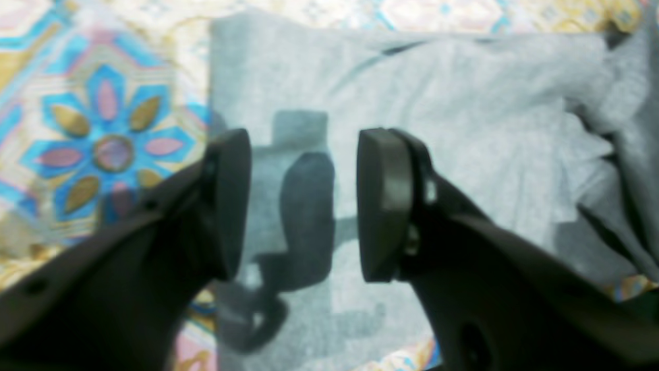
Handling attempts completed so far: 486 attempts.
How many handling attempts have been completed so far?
A total of 486 attempts have been completed so far.

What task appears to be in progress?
The gripper appears to be handling a piece of cloth, possibly to fold it or spread it out.

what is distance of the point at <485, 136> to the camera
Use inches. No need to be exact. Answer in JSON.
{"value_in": 9}

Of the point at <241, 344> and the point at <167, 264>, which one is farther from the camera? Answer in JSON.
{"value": "point at <241, 344>"}

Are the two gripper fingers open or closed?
The gripper fingers are open, with a gap between them.

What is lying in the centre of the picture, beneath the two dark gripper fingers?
It is a piece of grey fabric.

